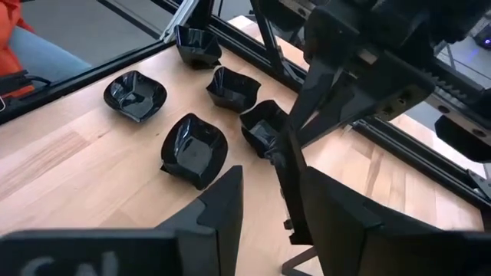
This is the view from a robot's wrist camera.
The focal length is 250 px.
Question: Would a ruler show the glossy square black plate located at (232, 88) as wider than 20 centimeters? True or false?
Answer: false

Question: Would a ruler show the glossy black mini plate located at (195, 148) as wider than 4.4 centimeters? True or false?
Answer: true

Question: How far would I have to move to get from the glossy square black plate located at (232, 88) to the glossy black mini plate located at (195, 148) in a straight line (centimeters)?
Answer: Around 20 centimeters, point to point.

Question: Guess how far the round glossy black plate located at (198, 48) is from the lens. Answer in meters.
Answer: 0.59 meters from the camera.

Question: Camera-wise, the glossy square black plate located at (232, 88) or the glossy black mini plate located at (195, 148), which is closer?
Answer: The glossy black mini plate is nearer the lens.

